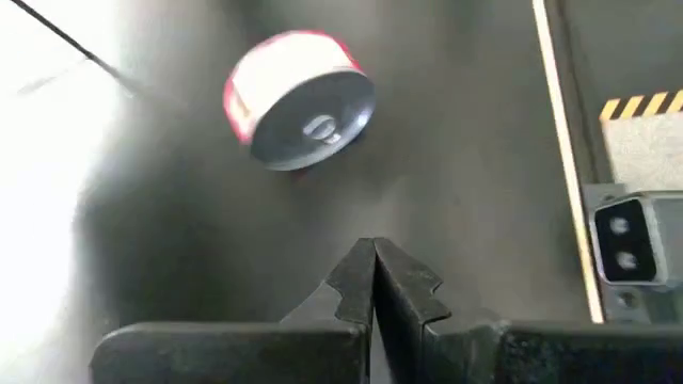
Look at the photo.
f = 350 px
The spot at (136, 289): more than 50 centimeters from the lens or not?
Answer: nope
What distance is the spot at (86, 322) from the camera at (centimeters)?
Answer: 25.6 centimeters
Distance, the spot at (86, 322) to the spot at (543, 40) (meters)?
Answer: 0.403 meters
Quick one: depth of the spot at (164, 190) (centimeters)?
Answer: 27.4 centimeters
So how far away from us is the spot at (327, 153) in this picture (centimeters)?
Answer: 25.1 centimeters
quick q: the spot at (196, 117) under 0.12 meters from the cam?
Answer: nope
